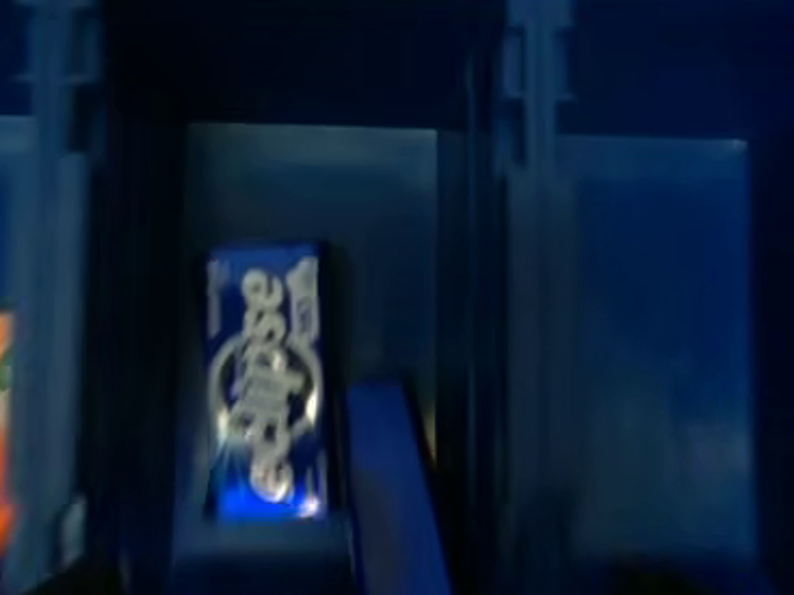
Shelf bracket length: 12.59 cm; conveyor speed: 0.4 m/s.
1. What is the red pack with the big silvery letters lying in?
The pack is blue, and it's in a compartment.
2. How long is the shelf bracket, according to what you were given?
The shelf bracket is 12.59 cm long.
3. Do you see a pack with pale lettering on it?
Yes, there is a pack with pale lettering in the middle compartment.
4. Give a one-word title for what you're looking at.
Compartments
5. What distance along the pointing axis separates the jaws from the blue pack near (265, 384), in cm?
9.4 cm
